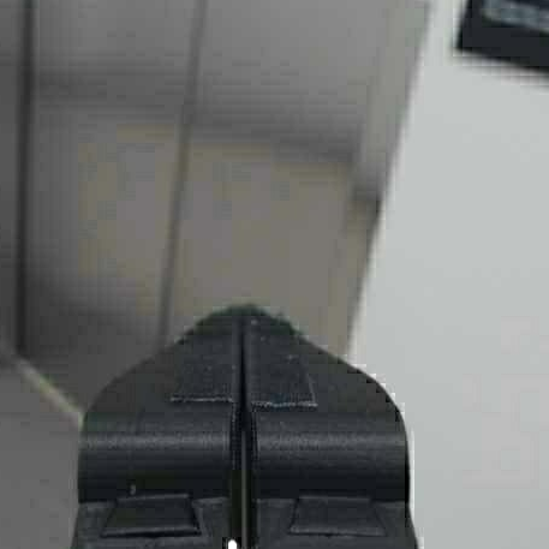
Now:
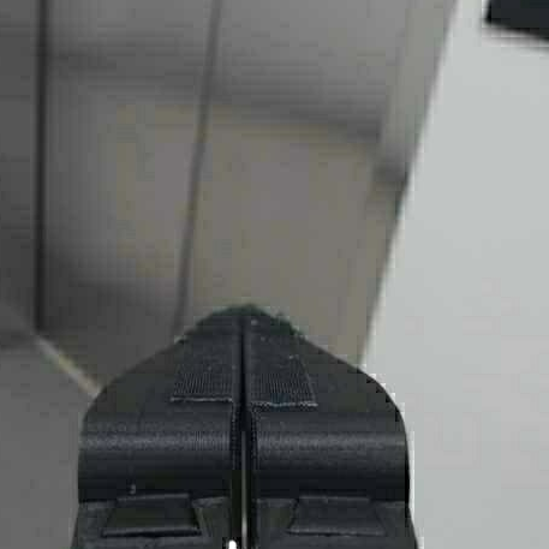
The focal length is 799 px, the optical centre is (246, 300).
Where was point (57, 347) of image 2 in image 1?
[37, 368]
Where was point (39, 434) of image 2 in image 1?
[20, 456]
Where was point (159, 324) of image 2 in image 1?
[140, 345]
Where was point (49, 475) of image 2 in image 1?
[31, 496]
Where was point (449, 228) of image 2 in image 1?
[424, 247]
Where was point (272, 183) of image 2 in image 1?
[252, 205]
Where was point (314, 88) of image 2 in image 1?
[292, 113]
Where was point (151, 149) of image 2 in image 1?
[133, 172]
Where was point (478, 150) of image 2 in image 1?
[451, 172]
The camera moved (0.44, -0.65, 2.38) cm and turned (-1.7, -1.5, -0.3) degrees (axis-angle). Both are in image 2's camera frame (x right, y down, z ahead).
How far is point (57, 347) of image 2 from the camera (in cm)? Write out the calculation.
In image 1: (37, 368)
Lens distortion: small
Without the rotation = (37, 368) rotated by (1.7, 1.5, 0.3) degrees = (59, 343)
Parallax in y = 343 - 347 = -4 px, too small to triangulate
Depth by eye ≈ 194.7 cm
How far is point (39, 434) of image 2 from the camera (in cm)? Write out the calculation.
In image 1: (20, 456)
Lens distortion: small
Without the rotation = (20, 456) rotated by (1.7, 1.5, 0.3) degrees = (43, 429)
Parallax in y = 429 - 434 = -5 px, too small to triangulate
Depth by eye ≈ 171.8 cm
